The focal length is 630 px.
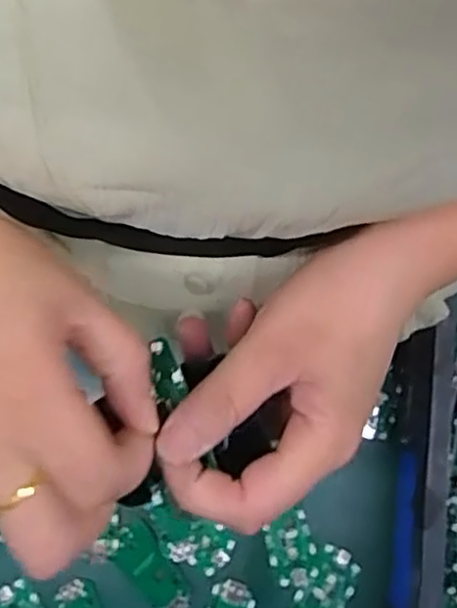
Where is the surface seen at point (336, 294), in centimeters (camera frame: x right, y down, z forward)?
(3.9, -0.5, 23.6)

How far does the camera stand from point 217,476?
0.24 metres

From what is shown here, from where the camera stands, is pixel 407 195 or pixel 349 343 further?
pixel 349 343

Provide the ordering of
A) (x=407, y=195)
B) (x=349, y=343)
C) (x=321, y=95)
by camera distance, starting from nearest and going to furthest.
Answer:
(x=321, y=95)
(x=407, y=195)
(x=349, y=343)

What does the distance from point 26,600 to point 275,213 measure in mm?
401

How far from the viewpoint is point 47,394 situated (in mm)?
206

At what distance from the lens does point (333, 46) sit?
0.15 m

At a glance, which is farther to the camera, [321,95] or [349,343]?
[349,343]

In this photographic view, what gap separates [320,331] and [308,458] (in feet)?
0.14

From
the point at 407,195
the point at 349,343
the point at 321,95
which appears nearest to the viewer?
the point at 321,95

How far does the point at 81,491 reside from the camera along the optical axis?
0.687 ft

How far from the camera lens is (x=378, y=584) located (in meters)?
0.49

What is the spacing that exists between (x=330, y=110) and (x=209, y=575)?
40.2cm

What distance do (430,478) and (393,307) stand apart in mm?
221

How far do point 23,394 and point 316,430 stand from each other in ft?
0.33

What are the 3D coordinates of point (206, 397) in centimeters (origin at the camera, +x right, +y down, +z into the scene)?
(-0.8, 3.0, 24.2)

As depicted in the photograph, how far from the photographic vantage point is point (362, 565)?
497 mm

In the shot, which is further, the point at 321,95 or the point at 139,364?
the point at 139,364

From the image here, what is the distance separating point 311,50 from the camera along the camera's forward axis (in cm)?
15.6

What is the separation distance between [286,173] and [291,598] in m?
0.39

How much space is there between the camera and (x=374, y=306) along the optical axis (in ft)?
0.77

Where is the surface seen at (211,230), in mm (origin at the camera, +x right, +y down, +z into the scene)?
(-5, -25, 208)

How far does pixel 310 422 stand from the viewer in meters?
0.24
